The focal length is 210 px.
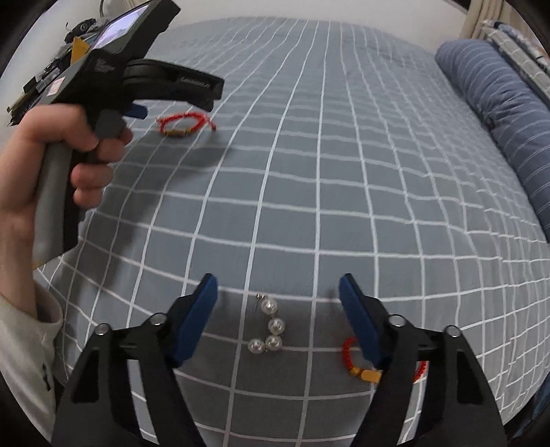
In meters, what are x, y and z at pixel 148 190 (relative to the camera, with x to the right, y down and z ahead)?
(-0.138, -0.035, 0.189)

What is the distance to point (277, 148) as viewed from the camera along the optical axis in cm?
22.0

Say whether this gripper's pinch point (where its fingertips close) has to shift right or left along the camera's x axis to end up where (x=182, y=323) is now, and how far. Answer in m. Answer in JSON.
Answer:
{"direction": "left", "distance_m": 0.040}

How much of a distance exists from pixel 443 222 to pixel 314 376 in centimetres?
19.6

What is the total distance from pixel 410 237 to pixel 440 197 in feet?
0.273

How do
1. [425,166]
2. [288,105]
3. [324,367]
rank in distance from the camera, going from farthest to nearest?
[288,105]
[425,166]
[324,367]

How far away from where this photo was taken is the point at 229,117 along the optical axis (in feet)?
0.835

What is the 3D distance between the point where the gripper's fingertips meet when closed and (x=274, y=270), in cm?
2.6

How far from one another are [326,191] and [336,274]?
0.256 feet

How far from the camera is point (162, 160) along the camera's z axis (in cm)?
21.1

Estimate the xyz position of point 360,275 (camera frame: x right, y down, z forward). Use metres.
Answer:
(0.062, 0.040, 0.153)

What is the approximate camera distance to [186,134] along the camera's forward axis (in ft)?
0.773

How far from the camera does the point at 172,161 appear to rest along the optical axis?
210mm

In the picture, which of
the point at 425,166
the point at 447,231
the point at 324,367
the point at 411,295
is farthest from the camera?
the point at 425,166

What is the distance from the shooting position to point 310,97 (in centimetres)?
29.9

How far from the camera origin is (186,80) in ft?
0.407

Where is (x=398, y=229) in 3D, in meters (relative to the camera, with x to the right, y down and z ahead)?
(0.108, 0.005, 0.173)

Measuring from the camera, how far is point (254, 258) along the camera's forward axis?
0.521 feet

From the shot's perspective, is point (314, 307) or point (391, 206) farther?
point (391, 206)

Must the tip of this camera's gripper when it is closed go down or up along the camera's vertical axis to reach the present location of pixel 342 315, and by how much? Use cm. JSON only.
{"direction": "down", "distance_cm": 2.9}

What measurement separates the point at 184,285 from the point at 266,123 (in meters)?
0.208

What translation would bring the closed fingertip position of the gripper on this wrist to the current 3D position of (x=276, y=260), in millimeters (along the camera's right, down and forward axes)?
(-4, -9, 29)

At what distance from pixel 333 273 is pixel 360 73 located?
0.505 metres

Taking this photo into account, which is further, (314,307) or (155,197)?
(155,197)

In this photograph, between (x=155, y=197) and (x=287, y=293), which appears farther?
(x=155, y=197)

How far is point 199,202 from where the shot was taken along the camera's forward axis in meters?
0.181

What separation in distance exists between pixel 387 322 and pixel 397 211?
5.68 inches
